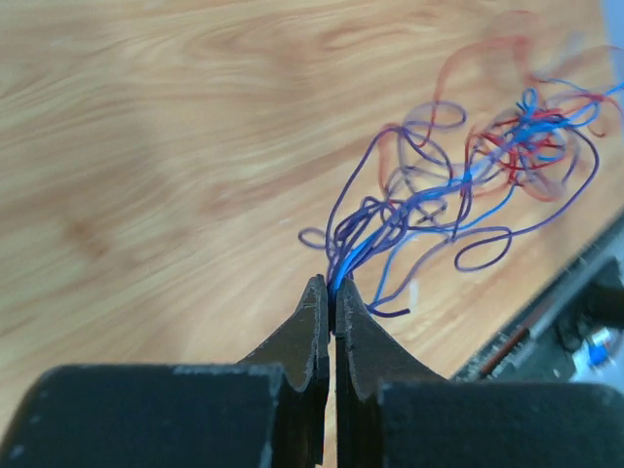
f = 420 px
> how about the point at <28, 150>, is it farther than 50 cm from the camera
Nope.
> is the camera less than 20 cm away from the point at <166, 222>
Nope.
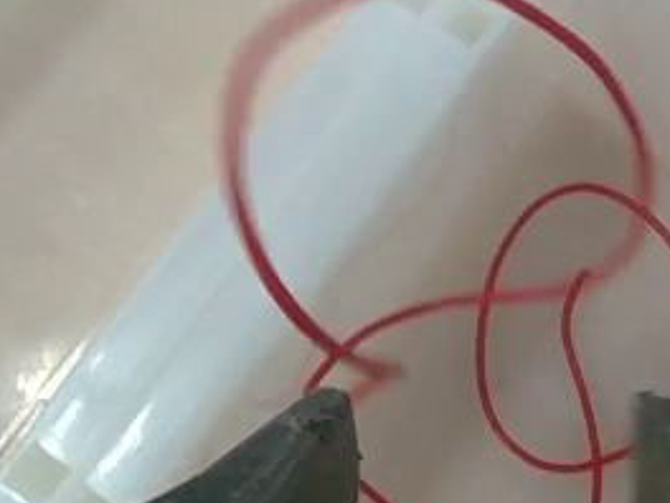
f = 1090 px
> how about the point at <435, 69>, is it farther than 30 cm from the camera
Nope.
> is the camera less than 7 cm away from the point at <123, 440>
Nope.
